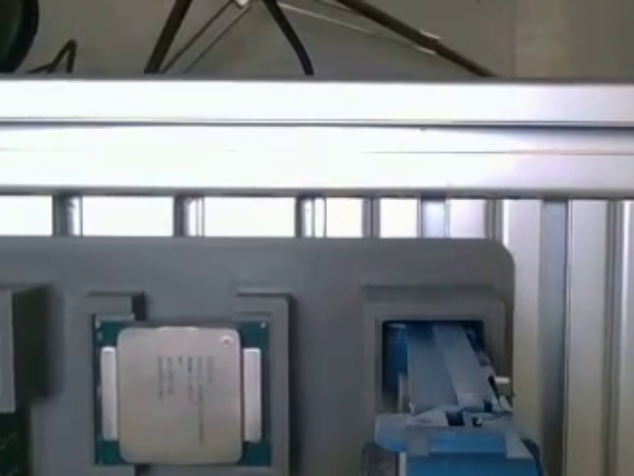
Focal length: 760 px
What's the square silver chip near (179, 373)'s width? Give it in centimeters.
About 3.7 cm
